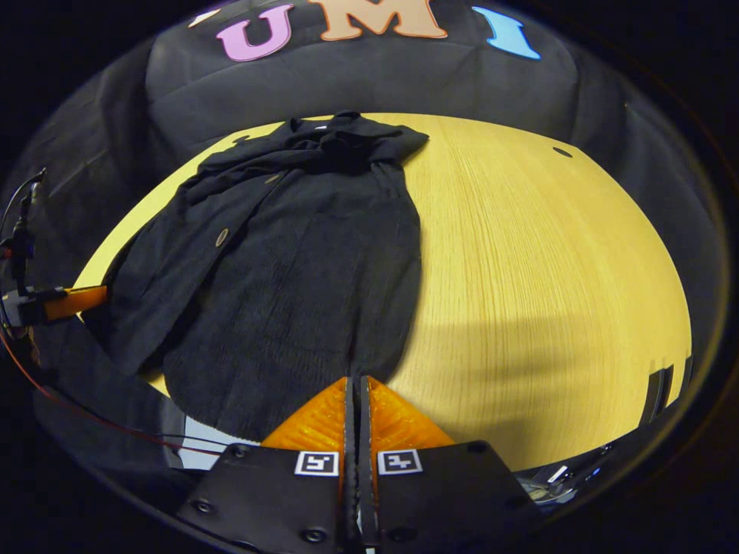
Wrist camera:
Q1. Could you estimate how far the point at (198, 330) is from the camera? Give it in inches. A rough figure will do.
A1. Roughly 6 in.

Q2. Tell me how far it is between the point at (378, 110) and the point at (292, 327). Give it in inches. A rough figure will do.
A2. About 32 in apart.

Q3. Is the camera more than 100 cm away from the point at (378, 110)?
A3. No.

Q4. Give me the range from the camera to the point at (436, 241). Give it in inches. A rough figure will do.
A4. Approximately 8 in.

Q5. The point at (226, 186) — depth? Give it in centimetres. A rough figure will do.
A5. Maybe 29 cm.

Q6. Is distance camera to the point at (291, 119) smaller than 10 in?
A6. No.

